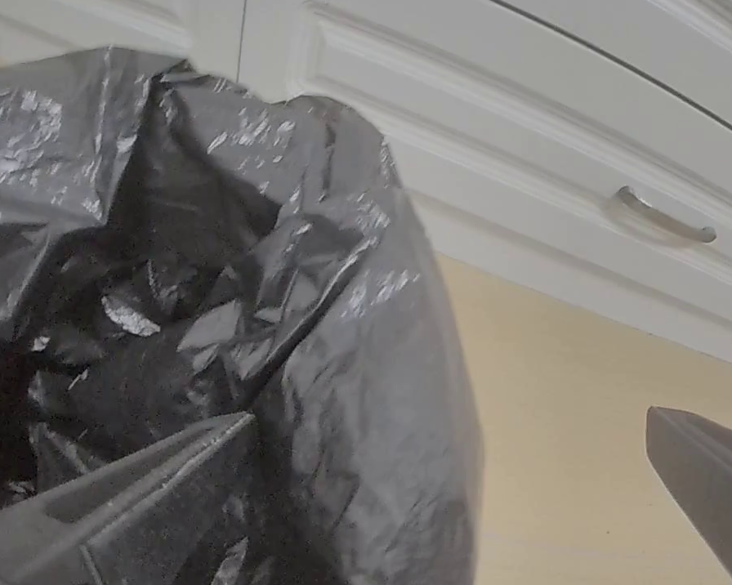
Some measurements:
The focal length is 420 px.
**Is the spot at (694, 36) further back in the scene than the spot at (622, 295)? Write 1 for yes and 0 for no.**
0

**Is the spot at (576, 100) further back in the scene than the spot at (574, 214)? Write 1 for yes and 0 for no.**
0

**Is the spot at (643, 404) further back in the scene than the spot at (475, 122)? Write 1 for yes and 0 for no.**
1

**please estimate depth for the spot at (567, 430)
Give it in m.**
0.36 m

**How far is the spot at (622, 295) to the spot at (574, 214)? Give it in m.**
0.14 m

